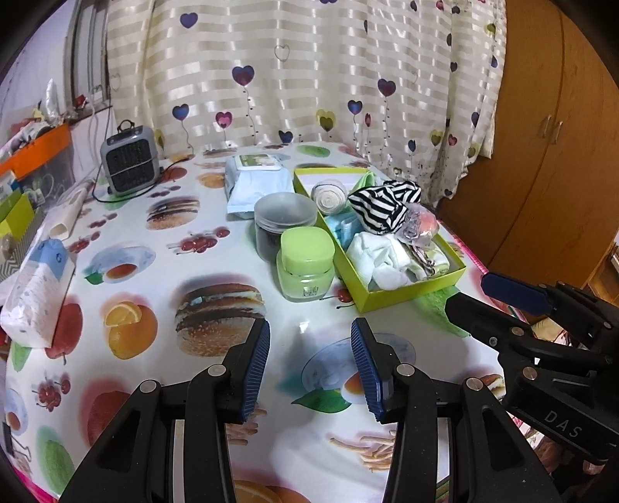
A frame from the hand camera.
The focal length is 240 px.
What's the camera's distance to the blue cloth at [342, 228]? Maybe 28.0 cm.
how much deeper in the frame is the small grey heater at [130, 165] than the lime-lidded jar at [306, 267] Something like 13.4 cm.
How far off is the grey lid at [284, 221] from whoever took this picture? Roughly 23.7 cm from the viewpoint.
Work out whether the lime-green box at [410, 296] or the rolled beige sock at [329, 197] is the more distant one. The rolled beige sock is deeper.
camera to the wipes pack at [257, 182] distance pls Depth: 30.4 cm.
